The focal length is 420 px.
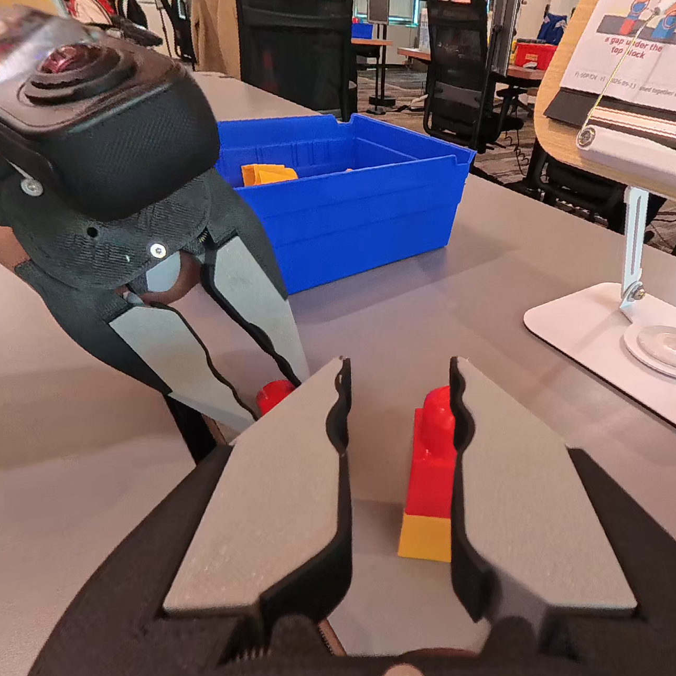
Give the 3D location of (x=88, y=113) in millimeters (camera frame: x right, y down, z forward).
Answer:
(-52, -47, 111)

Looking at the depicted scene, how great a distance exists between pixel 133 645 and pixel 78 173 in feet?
0.331

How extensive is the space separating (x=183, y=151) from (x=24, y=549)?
20.6 centimetres

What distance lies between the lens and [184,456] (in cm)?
25.9

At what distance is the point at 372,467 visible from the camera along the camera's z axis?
245 millimetres

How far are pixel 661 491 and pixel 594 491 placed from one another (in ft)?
0.709

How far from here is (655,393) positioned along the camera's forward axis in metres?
0.286

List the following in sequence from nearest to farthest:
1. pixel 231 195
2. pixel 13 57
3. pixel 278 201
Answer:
1. pixel 13 57
2. pixel 231 195
3. pixel 278 201

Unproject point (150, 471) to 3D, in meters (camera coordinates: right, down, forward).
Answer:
(-0.104, 0.079, 0.252)

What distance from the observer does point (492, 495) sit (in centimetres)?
7.4

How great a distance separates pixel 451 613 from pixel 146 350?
0.602ft

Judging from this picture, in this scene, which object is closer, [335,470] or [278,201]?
[335,470]

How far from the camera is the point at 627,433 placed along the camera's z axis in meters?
0.257

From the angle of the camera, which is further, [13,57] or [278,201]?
[278,201]

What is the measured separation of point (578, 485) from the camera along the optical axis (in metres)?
0.074

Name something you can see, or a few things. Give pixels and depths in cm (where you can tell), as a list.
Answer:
- yellow-orange block [426, 538]: 18.3 cm
- blue bin [350, 224]: 41.2 cm
- yellow block [269, 173]

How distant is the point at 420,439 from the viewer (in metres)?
0.164

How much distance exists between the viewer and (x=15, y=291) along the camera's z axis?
426mm
